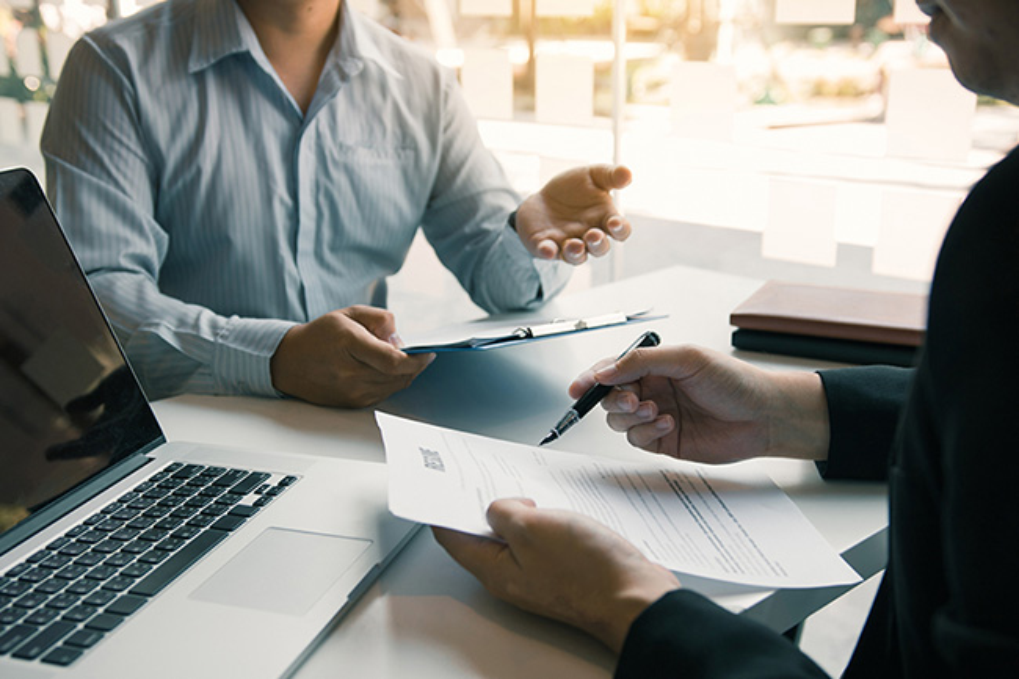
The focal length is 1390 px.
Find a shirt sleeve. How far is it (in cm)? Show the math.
Pixel: (137, 240)
Opposite edges: (65, 65), (212, 391)
Span in pixels = sqrt((212 - 65)^2 + (391 - 65)^2) = 358 px
Actual span: about 33.6 cm
Depth = focal length * actual span / span in pixels = 1390 * 33.6 / 358 = 130.5 cm
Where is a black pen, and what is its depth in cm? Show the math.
Pixel: (594, 394)
Opposite edges: (543, 444), (654, 331)
Span in pixels = sqrt((654 - 543)^2 + (444 - 331)^2) = 158 px
Actual span: about 12.1 cm
Depth = focal length * actual span / span in pixels = 1390 * 12.1 / 158 = 106.4 cm
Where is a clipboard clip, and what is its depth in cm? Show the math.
Pixel: (576, 325)
Opposite edges: (513, 333), (646, 312)
Span in pixels = sqrt((646 - 513)^2 + (333 - 312)^2) = 135 px
Actual span: about 11.2 cm
Depth = focal length * actual span / span in pixels = 1390 * 11.2 / 135 = 115.3 cm
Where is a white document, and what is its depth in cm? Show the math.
Pixel: (616, 497)
Opposite edges: (386, 455), (856, 577)
Span in pixels = sqrt((856 - 386)^2 + (577 - 455)^2) = 486 px
Actual span: about 32.7 cm
Depth = focal length * actual span / span in pixels = 1390 * 32.7 / 486 = 93.5 cm
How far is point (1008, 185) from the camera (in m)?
0.73
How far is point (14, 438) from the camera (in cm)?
89.0
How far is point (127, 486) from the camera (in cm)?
94.0
